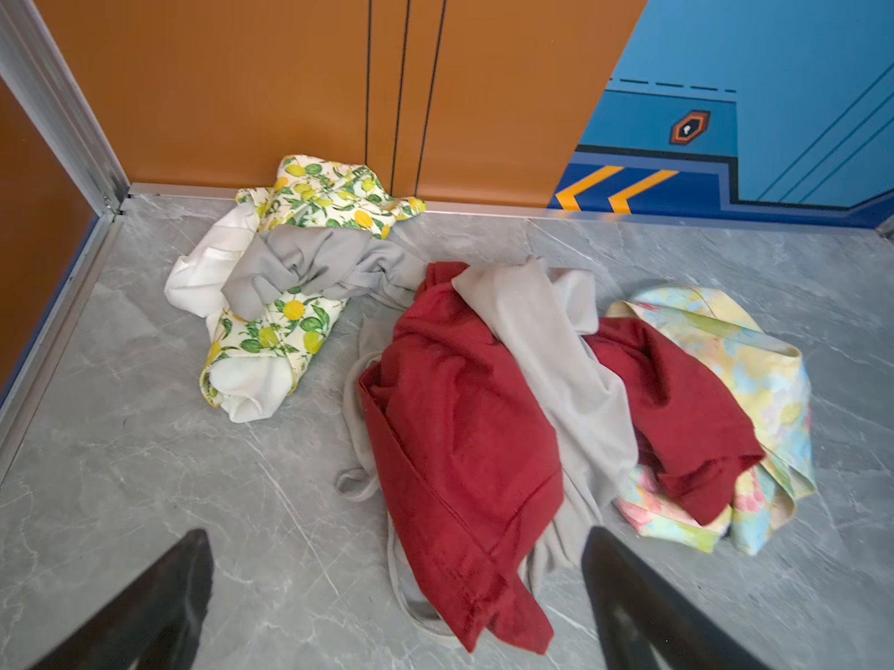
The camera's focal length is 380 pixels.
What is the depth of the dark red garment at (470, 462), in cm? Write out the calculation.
True size ≈ 12.6 cm
Opposite edges: (380, 483), (556, 443)
Size in the image = √((556 − 380)² + (483 − 443)²) = 180 px
Depth = focal length × true size / size in the image = 380 × 12.6 / 180 = 26.6 cm
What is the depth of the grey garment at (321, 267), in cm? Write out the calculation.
True size ≈ 20.1 cm
Opposite edges: (230, 275), (420, 260)
Size in the image = √((420 − 230)² + (275 − 260)²) = 191 px
Depth = focal length × true size / size in the image = 380 × 20.1 / 191 = 40.0 cm
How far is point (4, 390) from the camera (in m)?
0.383
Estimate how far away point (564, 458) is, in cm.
27.9
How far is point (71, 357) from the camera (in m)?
0.363
